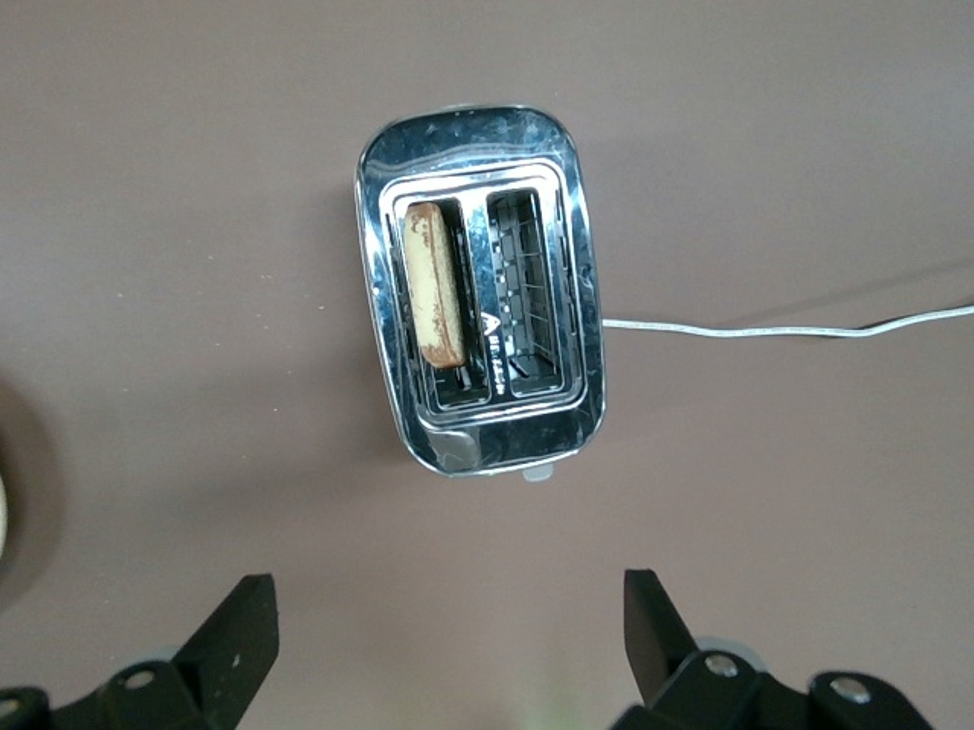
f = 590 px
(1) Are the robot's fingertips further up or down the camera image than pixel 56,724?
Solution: up
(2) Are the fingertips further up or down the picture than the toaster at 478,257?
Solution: down
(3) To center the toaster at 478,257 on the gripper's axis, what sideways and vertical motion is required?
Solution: right by 5 mm, up by 106 mm
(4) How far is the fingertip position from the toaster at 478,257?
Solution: 267 mm
